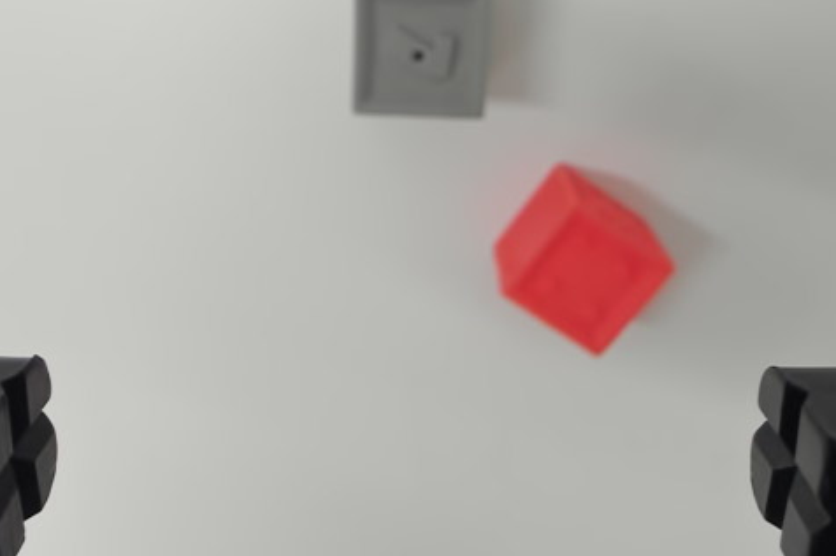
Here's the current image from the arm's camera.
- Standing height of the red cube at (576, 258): 2.2 in.
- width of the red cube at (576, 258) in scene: 2.8 in.
